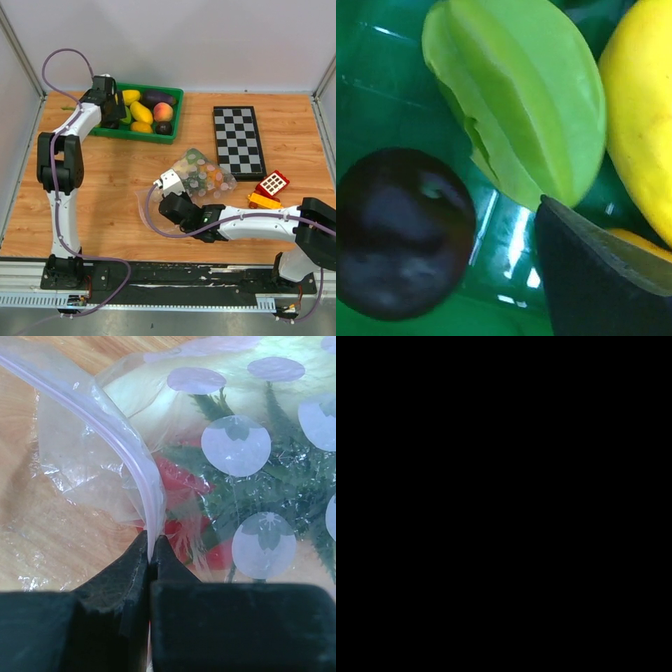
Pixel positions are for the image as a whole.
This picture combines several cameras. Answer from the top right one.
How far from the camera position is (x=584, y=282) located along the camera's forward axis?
108 mm

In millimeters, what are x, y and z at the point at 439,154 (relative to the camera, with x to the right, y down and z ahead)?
(-31, -7, 200)

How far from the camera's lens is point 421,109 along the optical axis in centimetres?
19.4

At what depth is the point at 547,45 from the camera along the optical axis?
0.149 metres

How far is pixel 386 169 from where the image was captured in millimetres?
140

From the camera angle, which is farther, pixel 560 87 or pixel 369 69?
pixel 369 69

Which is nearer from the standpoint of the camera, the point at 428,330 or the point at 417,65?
the point at 428,330

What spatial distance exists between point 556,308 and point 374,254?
5.7cm

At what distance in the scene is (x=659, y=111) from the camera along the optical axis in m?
0.164

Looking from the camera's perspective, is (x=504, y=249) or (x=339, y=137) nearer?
(x=339, y=137)

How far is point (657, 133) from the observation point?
16.7cm

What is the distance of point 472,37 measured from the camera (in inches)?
5.69

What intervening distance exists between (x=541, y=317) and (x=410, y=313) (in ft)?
0.292

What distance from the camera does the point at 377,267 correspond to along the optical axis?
0.133 metres

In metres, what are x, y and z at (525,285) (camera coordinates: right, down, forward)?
(0.010, 0.058, 0.219)

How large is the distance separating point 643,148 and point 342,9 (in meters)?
0.137

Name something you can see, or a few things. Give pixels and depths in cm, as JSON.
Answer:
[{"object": "ridged green fruit", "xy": [517, 85], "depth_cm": 14.4}, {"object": "dark round fruit", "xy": [397, 229], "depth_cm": 13.4}]

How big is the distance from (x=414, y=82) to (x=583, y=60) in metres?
0.078
